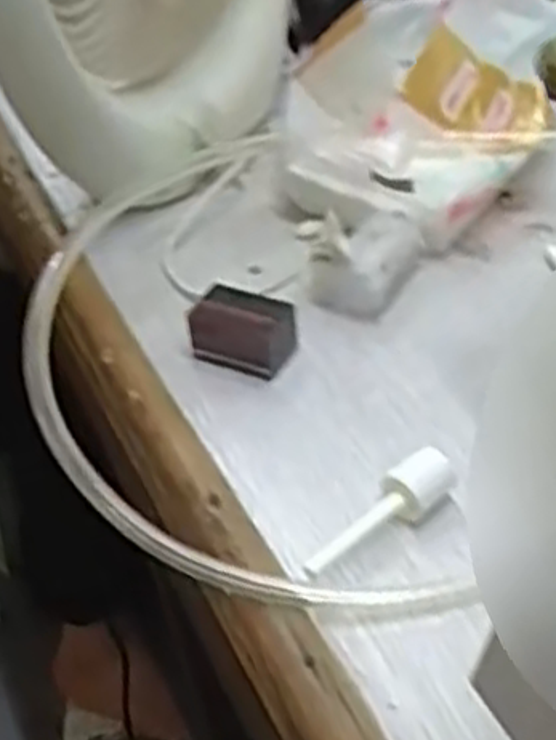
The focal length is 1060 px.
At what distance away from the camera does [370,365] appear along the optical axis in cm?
42.2

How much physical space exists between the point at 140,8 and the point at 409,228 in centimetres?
15.6

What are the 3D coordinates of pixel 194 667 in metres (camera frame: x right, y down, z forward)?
(-0.078, 0.279, 0.984)

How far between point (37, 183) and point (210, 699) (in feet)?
1.975

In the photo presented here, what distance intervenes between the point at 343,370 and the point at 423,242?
3.15 inches

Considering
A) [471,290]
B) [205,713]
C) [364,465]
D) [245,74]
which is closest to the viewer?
[364,465]

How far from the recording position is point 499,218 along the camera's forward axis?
1.622 feet

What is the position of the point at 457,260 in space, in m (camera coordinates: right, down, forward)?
(0.081, -0.049, 0.476)

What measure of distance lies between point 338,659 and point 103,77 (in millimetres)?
315

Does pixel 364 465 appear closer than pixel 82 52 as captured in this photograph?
Yes

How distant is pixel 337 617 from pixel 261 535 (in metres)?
0.044

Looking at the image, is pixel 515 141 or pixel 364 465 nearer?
pixel 364 465

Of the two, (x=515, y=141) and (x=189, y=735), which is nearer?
(x=515, y=141)

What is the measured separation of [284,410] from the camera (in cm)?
41.9

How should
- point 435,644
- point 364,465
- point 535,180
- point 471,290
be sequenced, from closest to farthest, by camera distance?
1. point 435,644
2. point 364,465
3. point 471,290
4. point 535,180

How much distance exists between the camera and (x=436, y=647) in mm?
325

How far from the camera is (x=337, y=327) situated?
44.7 centimetres

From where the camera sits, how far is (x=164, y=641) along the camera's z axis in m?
0.976

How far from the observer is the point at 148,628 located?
96.9 cm

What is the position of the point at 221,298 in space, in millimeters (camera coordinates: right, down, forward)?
(-23, -29, 434)

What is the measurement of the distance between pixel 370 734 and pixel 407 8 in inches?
13.70

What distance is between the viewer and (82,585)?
3.820 feet

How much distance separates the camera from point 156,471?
0.393 meters
